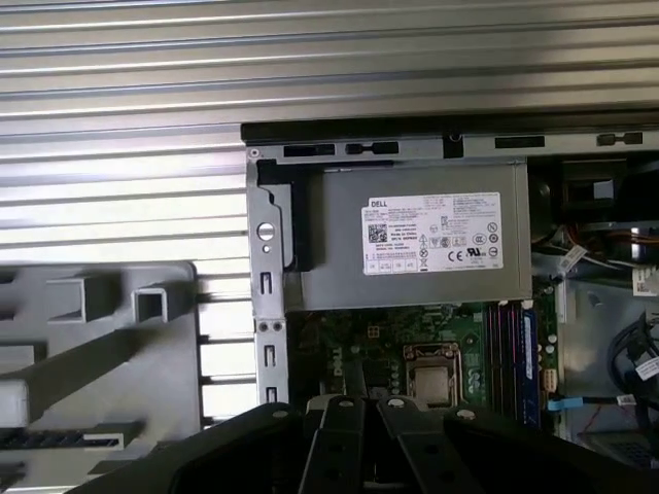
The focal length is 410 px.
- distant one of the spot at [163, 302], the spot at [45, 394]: The spot at [163, 302]
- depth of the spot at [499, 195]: 0.226 meters
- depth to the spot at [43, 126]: 0.380 meters
